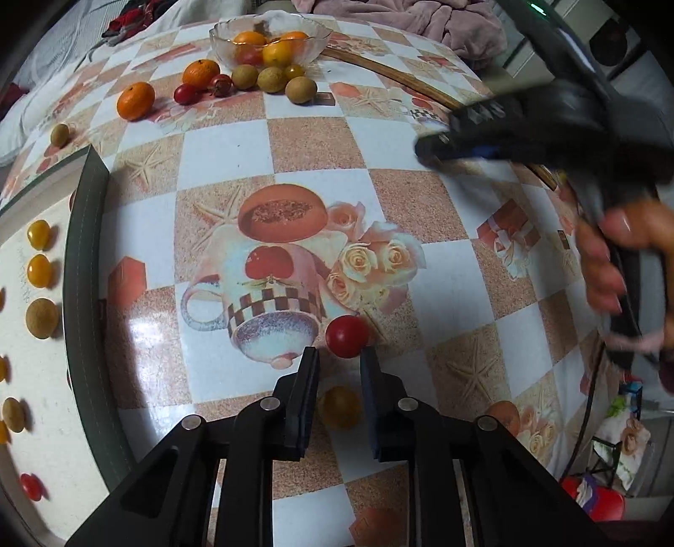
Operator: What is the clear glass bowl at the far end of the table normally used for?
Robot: Holding or serving food
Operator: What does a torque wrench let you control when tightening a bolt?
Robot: It lets you control how much turning force is applied to the bolt.
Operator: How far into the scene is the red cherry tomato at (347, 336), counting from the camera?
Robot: ~0.124 metres
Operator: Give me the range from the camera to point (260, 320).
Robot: ~0.128 metres
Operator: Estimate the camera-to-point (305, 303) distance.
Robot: ~0.136 metres
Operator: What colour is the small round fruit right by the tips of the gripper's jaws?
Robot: Red
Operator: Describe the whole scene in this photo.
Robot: A black two-jawed gripper reaches over a table with a checkered, printed covering, close to a small round fruit. A dark-rimmed tray with more small round items sits on the left, and a glass bowl and other fruit are at the far end. On the right, a hand is next to a black device, and fabric is piled up behind the table.
